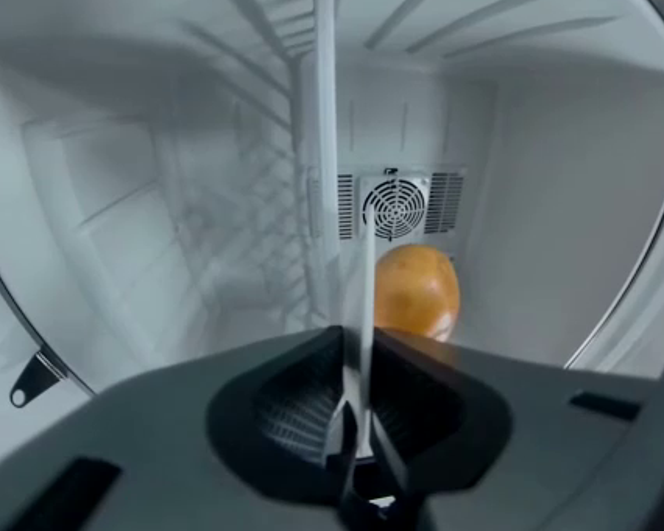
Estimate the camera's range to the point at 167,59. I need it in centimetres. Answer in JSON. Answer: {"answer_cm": 13.2}
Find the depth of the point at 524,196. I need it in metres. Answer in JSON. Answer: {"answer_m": 0.201}
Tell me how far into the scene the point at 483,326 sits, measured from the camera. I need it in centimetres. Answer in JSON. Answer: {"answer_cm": 30.2}
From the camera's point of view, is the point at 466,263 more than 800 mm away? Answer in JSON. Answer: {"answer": false}
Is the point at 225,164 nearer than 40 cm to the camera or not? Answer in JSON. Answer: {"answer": true}
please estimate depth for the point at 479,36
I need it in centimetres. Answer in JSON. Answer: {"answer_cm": 9.1}
